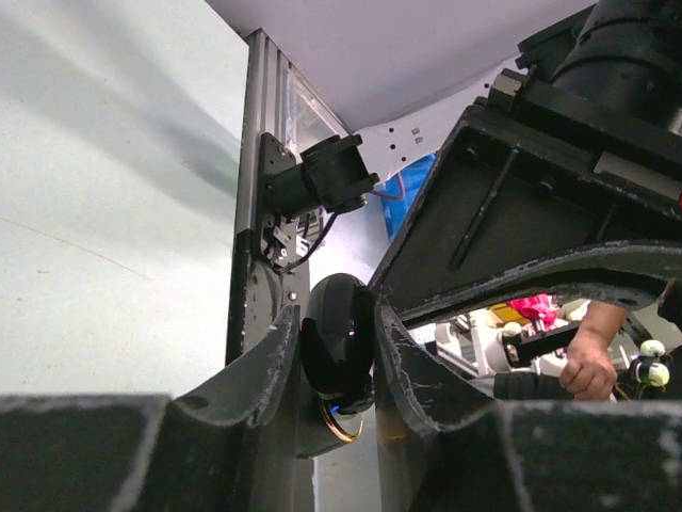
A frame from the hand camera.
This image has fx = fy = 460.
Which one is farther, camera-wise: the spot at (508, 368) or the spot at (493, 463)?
The spot at (508, 368)
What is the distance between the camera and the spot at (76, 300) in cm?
34.9 cm
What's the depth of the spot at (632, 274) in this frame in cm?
18.0 cm
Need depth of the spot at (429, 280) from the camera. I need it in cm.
16.5 cm
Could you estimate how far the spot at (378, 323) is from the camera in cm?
12.8 cm
